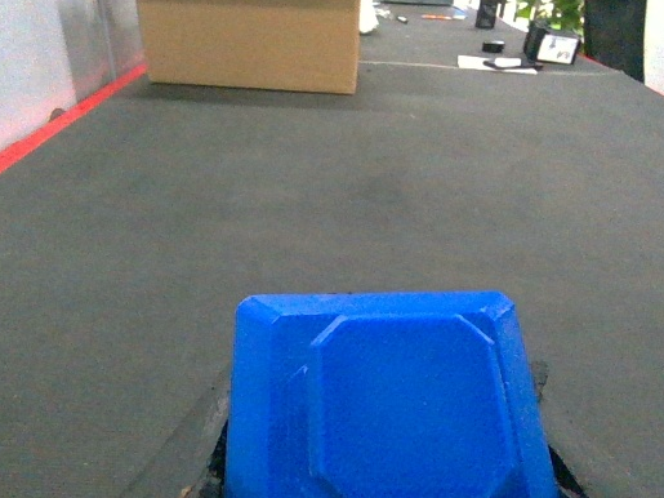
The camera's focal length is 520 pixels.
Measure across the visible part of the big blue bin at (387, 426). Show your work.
True size ≈ 4.5 cm
Edge pixels: (228, 426), (540, 426)
Size in the image = 540 − 228 = 312 px
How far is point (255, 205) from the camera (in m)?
0.68
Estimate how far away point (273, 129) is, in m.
0.93
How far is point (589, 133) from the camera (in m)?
1.00
